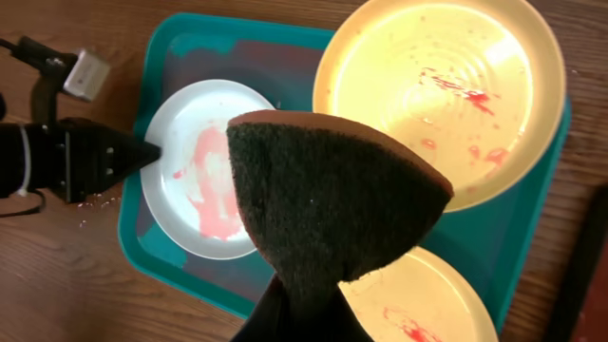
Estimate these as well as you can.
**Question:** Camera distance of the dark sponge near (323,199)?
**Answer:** 7.1 centimeters

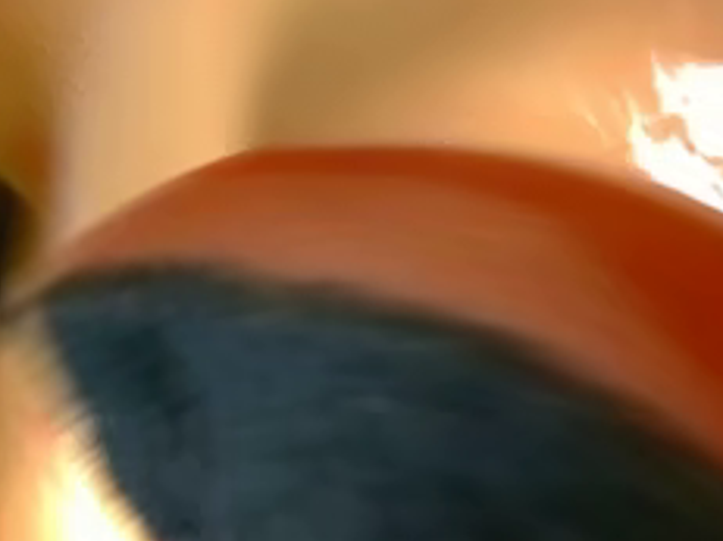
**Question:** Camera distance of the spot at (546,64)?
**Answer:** 8.5 centimeters

